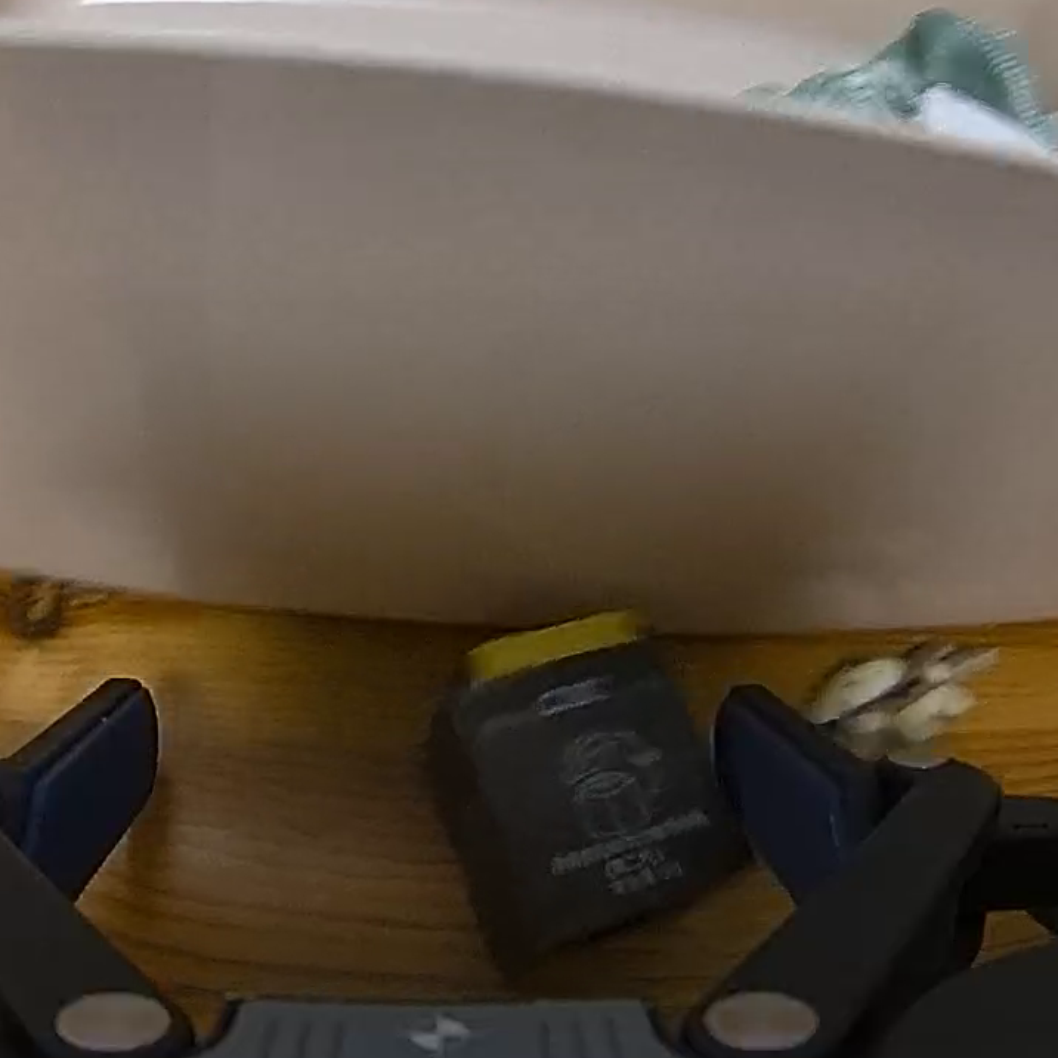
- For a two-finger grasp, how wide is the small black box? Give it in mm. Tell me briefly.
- I'd put it at 38 mm.
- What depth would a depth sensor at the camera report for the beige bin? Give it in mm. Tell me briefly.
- Depth: 93 mm.
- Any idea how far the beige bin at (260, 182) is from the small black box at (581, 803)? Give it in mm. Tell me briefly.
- Around 93 mm, point to point.
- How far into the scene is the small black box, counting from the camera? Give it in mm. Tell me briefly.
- It's roughly 141 mm from the lens.
